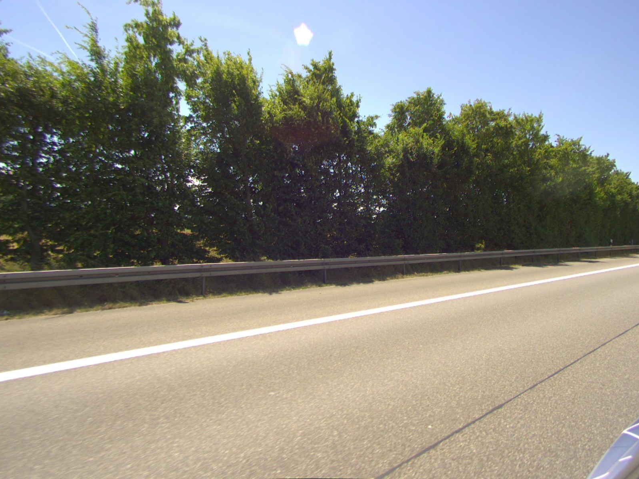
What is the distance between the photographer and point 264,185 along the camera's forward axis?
1418cm

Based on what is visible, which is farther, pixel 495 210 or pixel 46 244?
pixel 495 210

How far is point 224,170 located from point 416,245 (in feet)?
33.5

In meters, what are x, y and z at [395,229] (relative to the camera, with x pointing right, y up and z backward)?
(3.71, 0.45, -19.41)

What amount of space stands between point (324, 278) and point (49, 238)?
8.57m

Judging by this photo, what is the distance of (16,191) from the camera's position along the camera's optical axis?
9.66m

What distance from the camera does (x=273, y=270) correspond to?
11.1m

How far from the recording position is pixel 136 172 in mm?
10934

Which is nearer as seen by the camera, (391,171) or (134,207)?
(134,207)

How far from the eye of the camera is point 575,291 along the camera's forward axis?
10457 mm

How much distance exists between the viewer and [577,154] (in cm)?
3644

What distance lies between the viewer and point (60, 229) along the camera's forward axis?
1041cm

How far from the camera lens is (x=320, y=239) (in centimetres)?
1562

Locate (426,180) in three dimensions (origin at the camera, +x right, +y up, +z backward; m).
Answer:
(5.36, 2.84, -19.88)

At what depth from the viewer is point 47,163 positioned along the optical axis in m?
10.7

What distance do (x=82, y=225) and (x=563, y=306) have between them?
39.0 feet

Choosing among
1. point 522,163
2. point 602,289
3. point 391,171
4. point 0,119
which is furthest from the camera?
point 522,163

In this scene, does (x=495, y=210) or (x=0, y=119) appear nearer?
(x=0, y=119)

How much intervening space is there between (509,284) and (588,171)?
28.4m

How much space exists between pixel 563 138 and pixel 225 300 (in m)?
36.2

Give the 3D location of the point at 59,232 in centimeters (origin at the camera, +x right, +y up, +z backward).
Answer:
(-690, 18, -1050)

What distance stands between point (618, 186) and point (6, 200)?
4952cm

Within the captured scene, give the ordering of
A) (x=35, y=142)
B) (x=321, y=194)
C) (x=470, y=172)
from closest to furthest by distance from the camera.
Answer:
1. (x=35, y=142)
2. (x=321, y=194)
3. (x=470, y=172)
